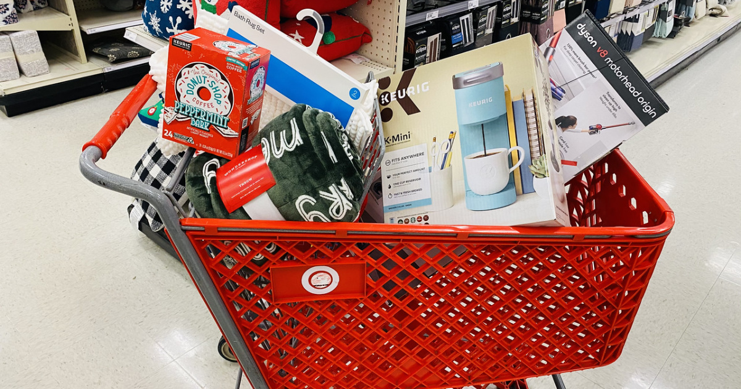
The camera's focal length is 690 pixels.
### The red pillow on shelf at pixel (333, 34) — depth, in m?
Around 2.48 metres.

